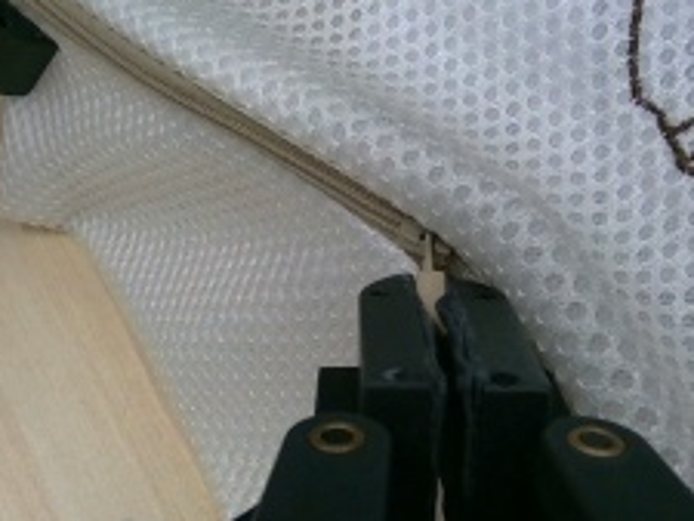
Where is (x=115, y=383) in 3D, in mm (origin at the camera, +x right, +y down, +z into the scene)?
(-56, 30, 163)

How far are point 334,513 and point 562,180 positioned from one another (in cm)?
6.4

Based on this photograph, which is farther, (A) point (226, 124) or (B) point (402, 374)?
(A) point (226, 124)

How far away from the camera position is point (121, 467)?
0.152 m

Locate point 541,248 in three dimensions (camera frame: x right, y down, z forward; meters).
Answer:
(0.026, -0.002, 0.090)

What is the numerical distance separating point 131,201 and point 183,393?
0.159 ft

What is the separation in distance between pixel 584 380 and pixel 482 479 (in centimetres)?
2.4

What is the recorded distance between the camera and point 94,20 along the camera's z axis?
0.142 meters

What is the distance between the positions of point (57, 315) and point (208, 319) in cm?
5.0

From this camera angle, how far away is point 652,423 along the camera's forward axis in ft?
0.279

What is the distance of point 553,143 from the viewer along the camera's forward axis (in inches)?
4.00

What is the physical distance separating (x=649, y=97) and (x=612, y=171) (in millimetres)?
24

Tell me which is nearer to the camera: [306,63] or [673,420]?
[673,420]

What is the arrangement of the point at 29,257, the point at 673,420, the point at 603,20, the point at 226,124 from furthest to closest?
the point at 29,257, the point at 226,124, the point at 603,20, the point at 673,420

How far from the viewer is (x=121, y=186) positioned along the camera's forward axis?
16.5 cm

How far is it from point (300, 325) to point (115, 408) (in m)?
0.060

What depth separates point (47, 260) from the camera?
18.5 centimetres

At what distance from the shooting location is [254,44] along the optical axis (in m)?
0.122

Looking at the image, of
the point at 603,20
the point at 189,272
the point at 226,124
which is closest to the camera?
the point at 603,20

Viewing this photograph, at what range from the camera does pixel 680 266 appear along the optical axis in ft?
0.299

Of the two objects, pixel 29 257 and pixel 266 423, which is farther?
pixel 29 257

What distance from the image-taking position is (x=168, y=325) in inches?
6.43

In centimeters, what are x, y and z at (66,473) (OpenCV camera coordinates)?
(-6.4, 4.8, 15.2)
